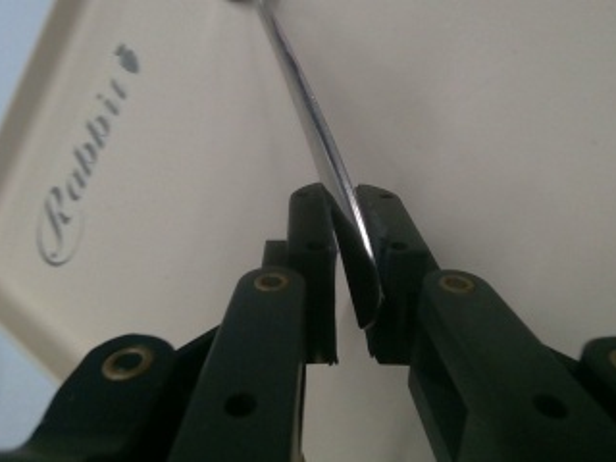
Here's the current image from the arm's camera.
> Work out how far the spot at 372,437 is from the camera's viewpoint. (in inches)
4.6
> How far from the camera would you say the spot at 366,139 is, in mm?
131
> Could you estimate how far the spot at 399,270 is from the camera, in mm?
82
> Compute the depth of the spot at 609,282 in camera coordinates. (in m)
0.099
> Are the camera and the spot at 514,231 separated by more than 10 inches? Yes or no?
no
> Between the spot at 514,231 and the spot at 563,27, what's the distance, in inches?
2.3
